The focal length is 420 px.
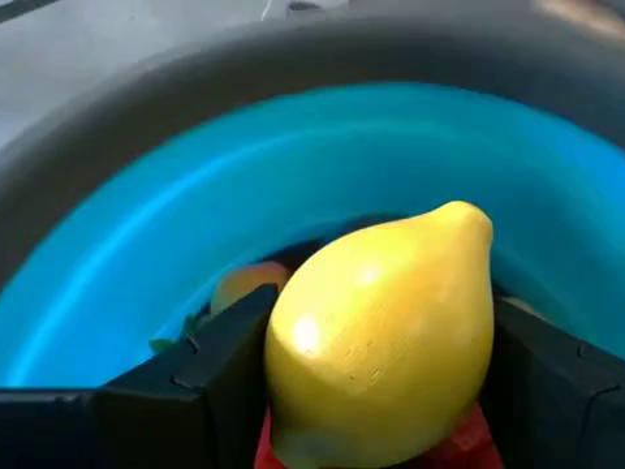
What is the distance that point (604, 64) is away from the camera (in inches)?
3.72

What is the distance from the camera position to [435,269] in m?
0.08

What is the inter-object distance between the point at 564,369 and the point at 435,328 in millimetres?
21

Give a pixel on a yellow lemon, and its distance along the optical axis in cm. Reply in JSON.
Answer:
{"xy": [380, 331], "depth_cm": 7.6}

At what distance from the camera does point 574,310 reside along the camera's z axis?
4.87 inches

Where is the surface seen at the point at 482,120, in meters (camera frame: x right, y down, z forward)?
(0.043, -0.029, 0.106)

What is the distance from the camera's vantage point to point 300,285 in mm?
86

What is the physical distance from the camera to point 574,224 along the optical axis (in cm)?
11.4

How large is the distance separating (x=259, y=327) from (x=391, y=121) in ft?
0.20

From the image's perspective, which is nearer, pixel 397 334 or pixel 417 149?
pixel 397 334

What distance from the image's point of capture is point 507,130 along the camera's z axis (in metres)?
0.11

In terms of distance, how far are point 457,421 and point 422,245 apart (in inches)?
1.41

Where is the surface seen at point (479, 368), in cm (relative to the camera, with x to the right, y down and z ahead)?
(3.3, 2.6, 8.1)

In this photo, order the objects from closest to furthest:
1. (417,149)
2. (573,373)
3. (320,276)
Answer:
(573,373), (320,276), (417,149)

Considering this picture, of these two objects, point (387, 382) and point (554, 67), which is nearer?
point (387, 382)

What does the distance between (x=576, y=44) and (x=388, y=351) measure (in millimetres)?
83

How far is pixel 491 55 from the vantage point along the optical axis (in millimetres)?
97

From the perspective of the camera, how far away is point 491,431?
0.09 m
